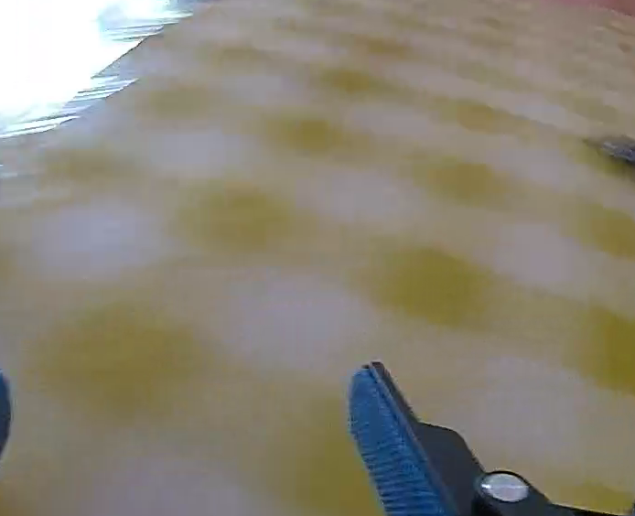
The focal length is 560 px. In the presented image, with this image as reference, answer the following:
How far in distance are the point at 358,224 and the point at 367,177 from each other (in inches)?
2.04

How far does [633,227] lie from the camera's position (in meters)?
0.37

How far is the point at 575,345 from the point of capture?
27.3cm

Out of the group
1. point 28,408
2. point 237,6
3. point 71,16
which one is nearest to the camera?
point 28,408

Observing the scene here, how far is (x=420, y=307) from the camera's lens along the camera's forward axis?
11.03 inches

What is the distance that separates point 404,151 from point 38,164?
255 millimetres

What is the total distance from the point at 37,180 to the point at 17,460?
0.20 m

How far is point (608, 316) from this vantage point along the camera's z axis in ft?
0.96

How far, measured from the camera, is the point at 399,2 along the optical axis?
2.383 ft

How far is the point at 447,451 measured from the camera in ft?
0.30

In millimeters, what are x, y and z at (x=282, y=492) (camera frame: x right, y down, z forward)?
(-10, 87, 197)

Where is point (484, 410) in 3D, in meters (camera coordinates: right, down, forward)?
(0.077, 0.067, 0.238)

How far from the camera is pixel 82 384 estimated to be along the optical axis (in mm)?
217

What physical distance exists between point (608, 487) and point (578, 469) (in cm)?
1.7

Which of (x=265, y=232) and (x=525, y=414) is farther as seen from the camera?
(x=265, y=232)

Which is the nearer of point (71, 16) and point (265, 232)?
point (265, 232)

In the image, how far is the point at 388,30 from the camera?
24.30 inches

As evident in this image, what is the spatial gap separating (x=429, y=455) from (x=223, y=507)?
0.414 ft

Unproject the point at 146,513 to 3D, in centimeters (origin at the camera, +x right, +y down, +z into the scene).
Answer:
(-5.7, 9.3, 18.1)

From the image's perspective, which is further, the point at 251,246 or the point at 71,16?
the point at 71,16

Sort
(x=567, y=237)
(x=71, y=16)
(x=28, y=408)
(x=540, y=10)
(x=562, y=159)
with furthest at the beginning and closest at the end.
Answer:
(x=71, y=16)
(x=540, y=10)
(x=562, y=159)
(x=567, y=237)
(x=28, y=408)

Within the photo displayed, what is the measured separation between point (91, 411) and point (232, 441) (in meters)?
0.06

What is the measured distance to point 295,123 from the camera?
1.349 feet
